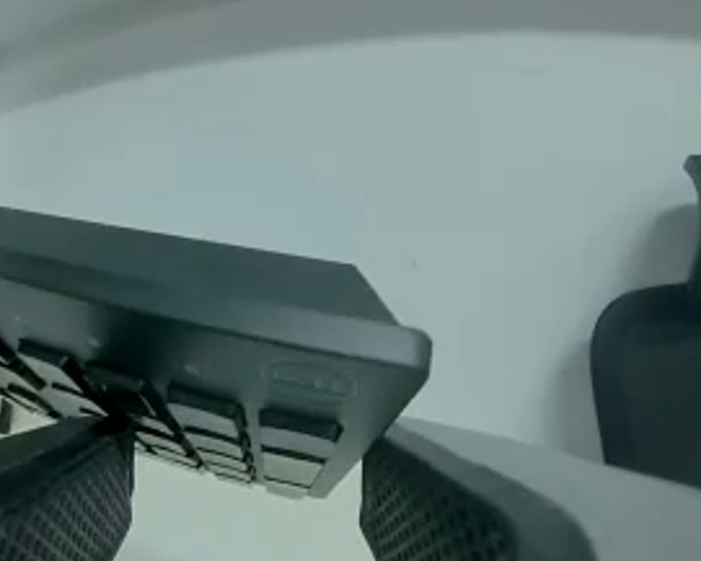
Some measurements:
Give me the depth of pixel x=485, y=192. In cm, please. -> 45.6 cm
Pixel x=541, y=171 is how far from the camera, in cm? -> 45.1 cm
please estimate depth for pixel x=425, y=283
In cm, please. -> 46.3 cm
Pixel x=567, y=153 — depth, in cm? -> 44.8 cm
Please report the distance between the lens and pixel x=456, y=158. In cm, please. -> 45.6 cm
